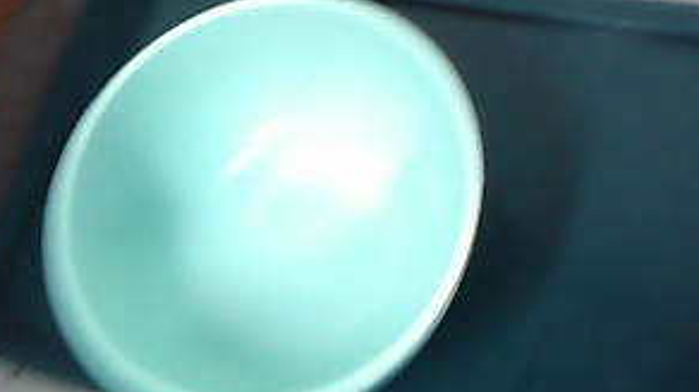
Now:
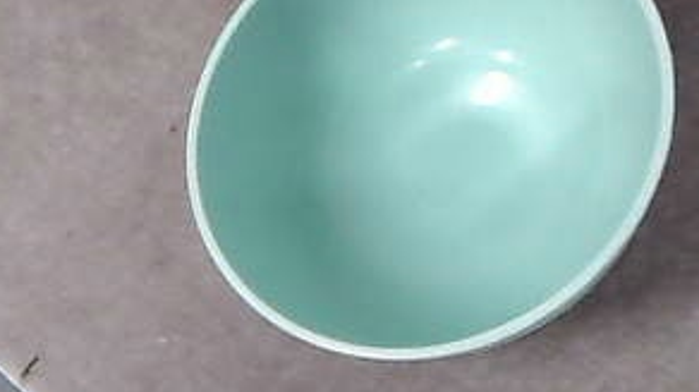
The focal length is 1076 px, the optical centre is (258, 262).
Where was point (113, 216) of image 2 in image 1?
out of view
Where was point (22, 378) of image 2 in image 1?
out of view
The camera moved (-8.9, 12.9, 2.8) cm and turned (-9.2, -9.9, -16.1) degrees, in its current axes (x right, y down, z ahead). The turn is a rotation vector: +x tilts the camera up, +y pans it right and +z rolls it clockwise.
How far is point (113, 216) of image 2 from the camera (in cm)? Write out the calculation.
Same point in image 1: out of view, so can't triangulate
Depth by eye ~ 35.2 cm
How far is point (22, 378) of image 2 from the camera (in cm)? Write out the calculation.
Same point in image 1: out of view, so can't triangulate
Depth by eye ~ 34.7 cm
